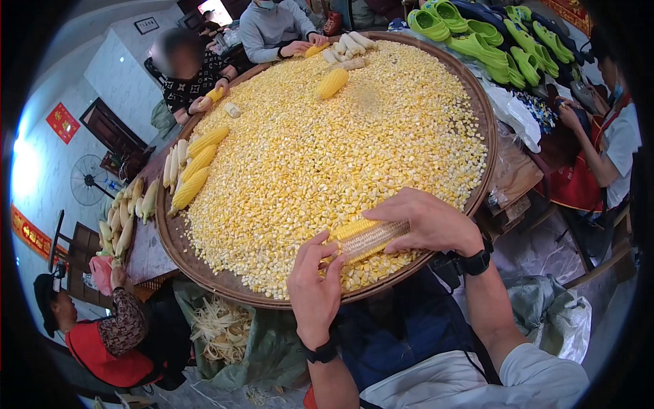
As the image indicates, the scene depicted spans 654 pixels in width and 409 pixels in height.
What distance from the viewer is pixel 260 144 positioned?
0.596m

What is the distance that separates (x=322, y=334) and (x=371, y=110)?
54.9 centimetres

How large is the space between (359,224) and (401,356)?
0.352m

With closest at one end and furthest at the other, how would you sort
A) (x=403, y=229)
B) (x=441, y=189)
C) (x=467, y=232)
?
1. (x=467, y=232)
2. (x=403, y=229)
3. (x=441, y=189)

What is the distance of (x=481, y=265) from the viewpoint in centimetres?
23.3

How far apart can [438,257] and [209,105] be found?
1.072 metres

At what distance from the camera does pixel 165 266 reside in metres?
0.550

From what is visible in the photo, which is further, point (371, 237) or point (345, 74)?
point (345, 74)

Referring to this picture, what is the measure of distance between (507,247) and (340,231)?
0.950 metres

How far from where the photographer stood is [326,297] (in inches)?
10.73

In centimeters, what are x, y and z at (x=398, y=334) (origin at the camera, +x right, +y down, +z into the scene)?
(18.1, 34.8, 43.9)

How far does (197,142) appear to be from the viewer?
0.637m

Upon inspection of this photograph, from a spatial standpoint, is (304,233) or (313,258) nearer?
(313,258)

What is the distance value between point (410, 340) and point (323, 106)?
0.686m

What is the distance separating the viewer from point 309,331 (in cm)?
26.0

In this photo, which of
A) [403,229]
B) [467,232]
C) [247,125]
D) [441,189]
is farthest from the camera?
[247,125]

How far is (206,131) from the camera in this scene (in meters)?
0.786

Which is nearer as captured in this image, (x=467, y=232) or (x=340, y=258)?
(x=467, y=232)

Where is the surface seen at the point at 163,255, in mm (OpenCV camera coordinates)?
(-630, 212, 590)

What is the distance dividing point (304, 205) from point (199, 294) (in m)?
0.669

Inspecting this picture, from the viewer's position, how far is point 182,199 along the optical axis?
581mm

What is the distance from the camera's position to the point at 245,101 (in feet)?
2.542

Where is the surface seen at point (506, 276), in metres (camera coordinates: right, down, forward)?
(0.853, 0.365, 0.682)
